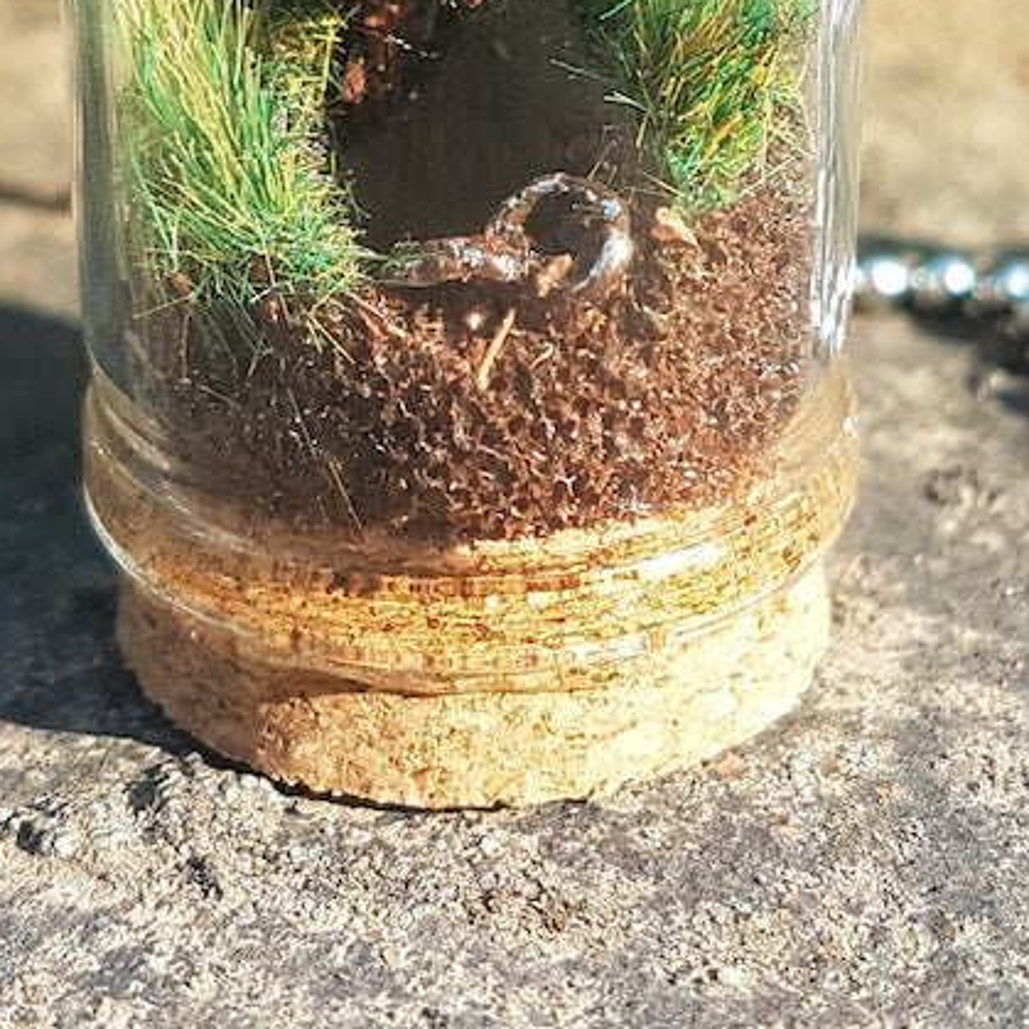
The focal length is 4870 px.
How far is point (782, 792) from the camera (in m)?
0.151
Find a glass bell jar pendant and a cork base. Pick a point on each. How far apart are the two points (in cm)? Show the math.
Glass bell jar pendant: pixel (462, 3), depth ≈ 14.6 cm
Cork base: pixel (472, 642), depth ≈ 14.7 cm
Offset across the image ≈ 1.9 cm
Depth offset = 14.7 − 14.6 = 0.1 cm
Distance = √(offset across the image² + depth offset²) = √(1.9² + 0.1²) = 1.9 cm
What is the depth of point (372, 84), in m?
0.147
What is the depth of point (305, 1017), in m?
0.141
